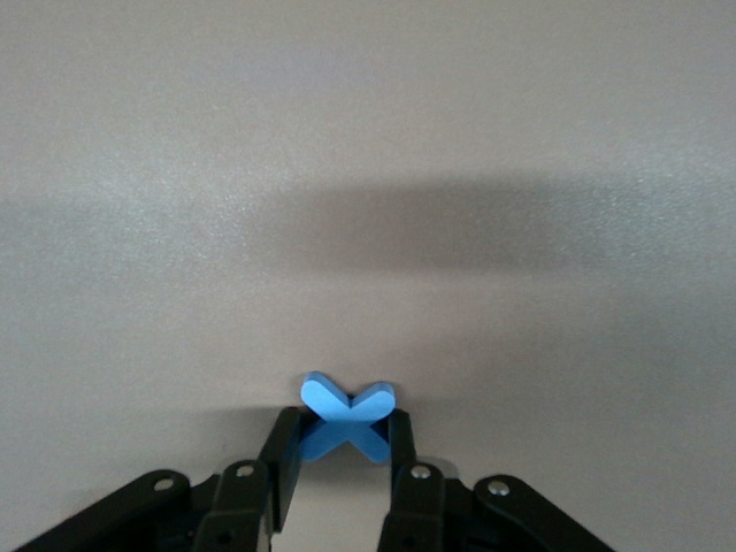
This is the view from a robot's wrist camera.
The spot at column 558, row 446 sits 16.1 cm from the camera.
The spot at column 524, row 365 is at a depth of 15.7 cm.
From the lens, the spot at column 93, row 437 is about 16.0 cm away.
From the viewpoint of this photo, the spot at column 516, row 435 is 16.0 cm away.
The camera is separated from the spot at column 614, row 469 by 16.2 cm.
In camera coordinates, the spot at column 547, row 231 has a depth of 15.1 cm.
